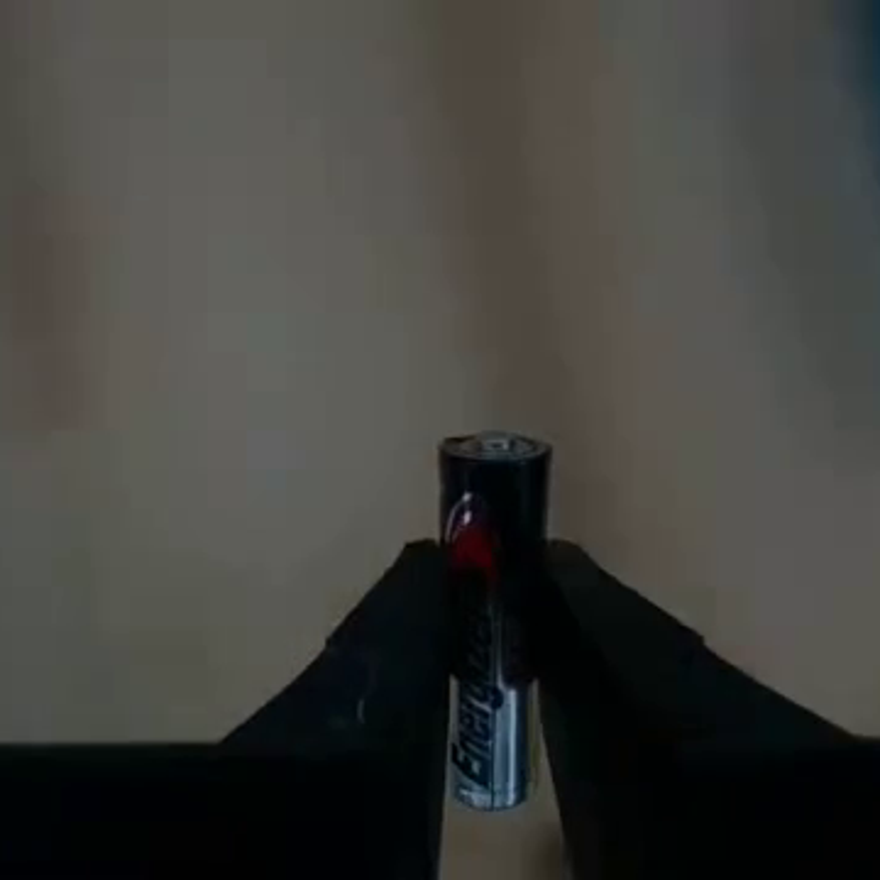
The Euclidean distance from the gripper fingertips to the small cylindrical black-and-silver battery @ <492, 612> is 0.019 m.
